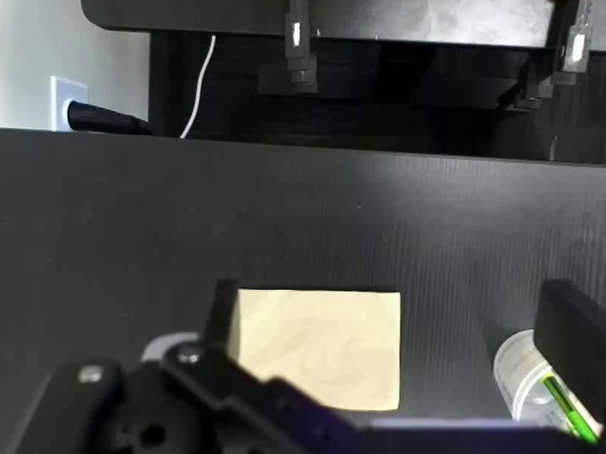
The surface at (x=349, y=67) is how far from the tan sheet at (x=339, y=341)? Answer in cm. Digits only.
94.4
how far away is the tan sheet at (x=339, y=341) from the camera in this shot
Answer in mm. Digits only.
483
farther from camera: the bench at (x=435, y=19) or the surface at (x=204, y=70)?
surface at (x=204, y=70)
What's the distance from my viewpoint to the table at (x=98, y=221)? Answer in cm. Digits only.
49.0
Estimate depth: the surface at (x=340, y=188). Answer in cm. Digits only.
47.3
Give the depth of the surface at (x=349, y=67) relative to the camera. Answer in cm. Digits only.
129.6
